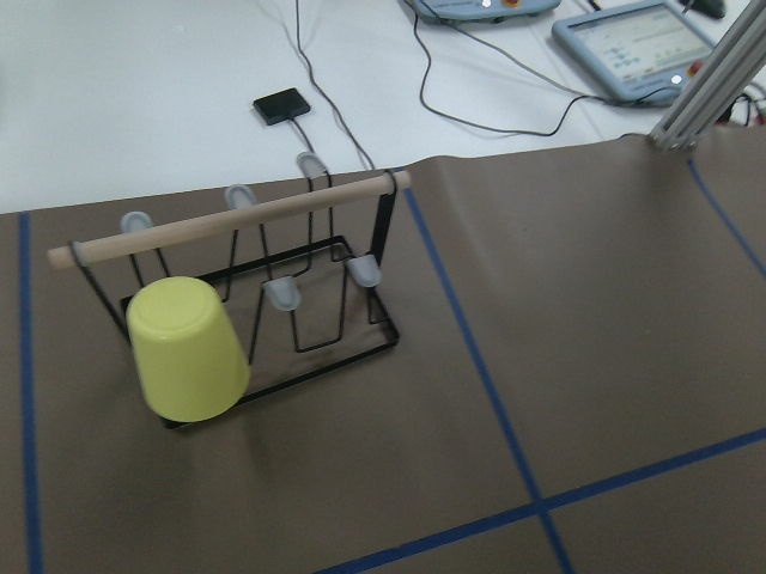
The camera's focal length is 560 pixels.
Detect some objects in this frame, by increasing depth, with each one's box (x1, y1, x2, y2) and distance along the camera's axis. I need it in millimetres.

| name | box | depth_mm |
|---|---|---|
| yellow cup | [127, 276, 249, 422] | 362 |
| black metal cup rack | [69, 171, 400, 428] | 559 |
| small black box | [254, 87, 310, 126] | 820 |

